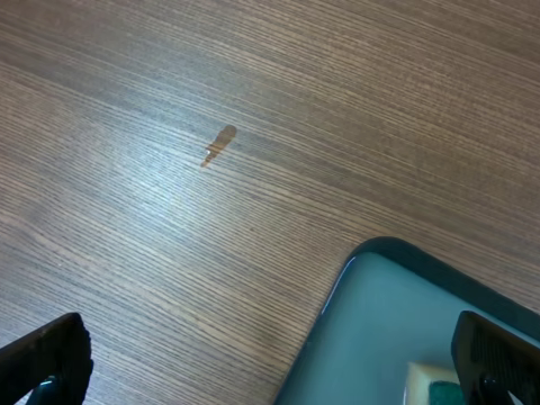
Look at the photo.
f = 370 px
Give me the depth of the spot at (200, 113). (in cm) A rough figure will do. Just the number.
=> 26
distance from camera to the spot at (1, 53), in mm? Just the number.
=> 267
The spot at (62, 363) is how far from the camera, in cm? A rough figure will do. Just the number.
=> 8
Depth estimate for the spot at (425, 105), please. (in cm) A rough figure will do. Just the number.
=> 26
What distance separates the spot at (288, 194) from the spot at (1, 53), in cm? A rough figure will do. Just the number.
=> 24
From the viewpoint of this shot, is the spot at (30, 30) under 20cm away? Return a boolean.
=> False
